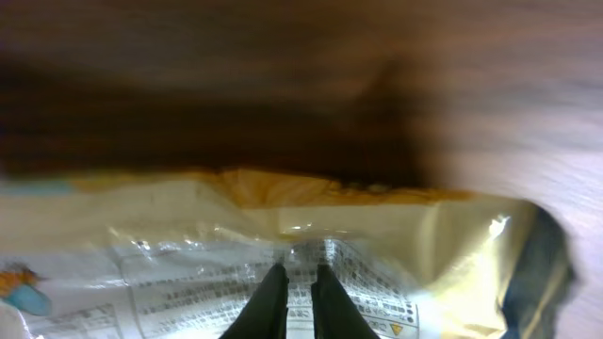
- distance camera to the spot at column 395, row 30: 6.8 centimetres
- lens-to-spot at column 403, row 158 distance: 8.3 centimetres
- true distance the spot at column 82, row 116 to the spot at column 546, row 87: 13.5 centimetres
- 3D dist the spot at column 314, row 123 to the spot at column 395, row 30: 3.0 centimetres
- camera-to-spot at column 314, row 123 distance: 8.5 centimetres
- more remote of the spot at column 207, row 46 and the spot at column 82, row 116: the spot at column 82, row 116
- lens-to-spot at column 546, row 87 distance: 6.6 centimetres
